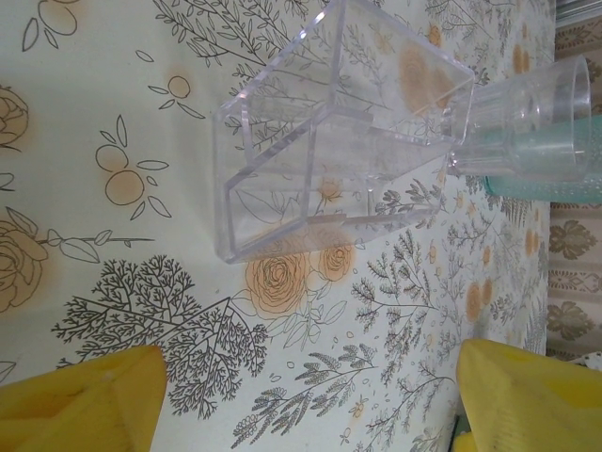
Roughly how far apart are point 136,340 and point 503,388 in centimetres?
11.1

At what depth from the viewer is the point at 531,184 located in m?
0.33

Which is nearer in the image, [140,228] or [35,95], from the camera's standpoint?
[35,95]

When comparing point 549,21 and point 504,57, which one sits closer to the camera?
point 504,57

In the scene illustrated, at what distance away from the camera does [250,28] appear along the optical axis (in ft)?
0.51

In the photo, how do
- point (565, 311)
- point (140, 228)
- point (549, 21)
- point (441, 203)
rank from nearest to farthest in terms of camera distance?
point (140, 228) < point (441, 203) < point (549, 21) < point (565, 311)

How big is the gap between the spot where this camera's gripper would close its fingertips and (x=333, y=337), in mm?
112

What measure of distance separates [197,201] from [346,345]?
0.12 meters

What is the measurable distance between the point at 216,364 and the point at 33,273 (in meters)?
0.07

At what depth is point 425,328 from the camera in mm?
284

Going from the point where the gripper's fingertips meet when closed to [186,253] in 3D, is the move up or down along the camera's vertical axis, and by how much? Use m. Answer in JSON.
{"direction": "up", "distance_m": 0.024}

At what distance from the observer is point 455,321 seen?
0.33 m

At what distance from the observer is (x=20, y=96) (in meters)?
0.10

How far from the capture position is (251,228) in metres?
0.16

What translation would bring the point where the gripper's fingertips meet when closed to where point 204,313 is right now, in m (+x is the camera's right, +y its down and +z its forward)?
(-0.041, 0.000, 0.050)

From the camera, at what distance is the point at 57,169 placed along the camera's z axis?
0.11m

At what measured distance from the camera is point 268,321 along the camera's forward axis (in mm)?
168

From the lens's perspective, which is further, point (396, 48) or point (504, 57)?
point (504, 57)

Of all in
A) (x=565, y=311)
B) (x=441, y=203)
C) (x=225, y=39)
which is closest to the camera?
(x=225, y=39)

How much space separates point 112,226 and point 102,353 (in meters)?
0.04

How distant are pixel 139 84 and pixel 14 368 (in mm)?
94

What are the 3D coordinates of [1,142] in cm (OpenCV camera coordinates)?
(-8.2, -2.3, 9.8)

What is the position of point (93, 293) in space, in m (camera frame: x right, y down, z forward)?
(-0.067, 0.021, 0.115)

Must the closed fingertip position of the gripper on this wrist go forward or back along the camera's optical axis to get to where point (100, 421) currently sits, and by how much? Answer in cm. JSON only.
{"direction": "back", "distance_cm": 2.6}

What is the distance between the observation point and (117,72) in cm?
11.8

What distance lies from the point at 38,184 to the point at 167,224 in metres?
0.04

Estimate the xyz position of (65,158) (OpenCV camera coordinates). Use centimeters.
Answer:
(-7.1, -2.0, 10.8)
